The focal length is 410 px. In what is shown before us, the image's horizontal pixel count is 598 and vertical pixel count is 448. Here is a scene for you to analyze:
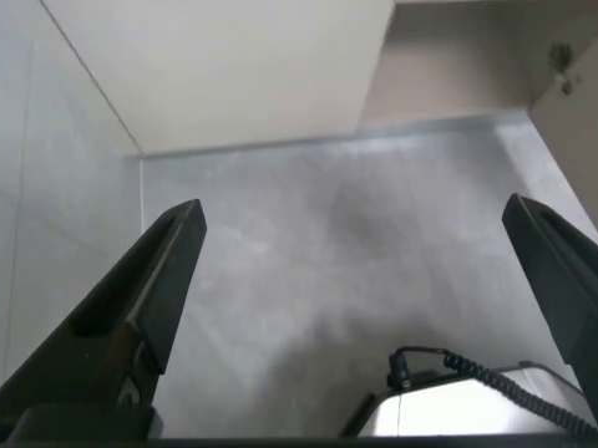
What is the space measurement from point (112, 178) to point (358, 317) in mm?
499

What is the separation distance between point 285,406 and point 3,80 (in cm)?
62.2

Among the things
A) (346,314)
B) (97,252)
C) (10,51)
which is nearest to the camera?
(10,51)

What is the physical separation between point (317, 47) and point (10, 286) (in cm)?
42.1

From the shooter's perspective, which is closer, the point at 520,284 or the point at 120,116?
the point at 120,116

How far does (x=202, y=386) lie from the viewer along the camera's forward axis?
0.73 metres

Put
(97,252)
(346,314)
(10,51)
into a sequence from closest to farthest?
(10,51) → (97,252) → (346,314)

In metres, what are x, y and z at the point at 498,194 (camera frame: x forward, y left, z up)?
(0.891, -0.453, 0.066)

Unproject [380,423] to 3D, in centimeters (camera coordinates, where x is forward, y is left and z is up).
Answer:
(50.0, -10.3, -25.1)

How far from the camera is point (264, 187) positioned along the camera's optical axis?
0.85 m

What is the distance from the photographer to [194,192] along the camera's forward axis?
83.6 cm

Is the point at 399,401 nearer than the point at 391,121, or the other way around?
the point at 399,401

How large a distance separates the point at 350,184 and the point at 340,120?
217 mm

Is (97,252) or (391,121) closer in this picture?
(97,252)

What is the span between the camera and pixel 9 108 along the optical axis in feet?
1.36

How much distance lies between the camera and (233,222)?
2.713 ft

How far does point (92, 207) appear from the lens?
0.58 meters

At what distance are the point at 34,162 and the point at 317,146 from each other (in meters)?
0.56

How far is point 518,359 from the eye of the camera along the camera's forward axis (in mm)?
771

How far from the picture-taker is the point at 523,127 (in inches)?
37.30

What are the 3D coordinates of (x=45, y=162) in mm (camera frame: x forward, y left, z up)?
(470, 281, 68)

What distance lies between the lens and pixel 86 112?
0.58 metres

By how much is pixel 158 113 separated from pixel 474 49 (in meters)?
0.65
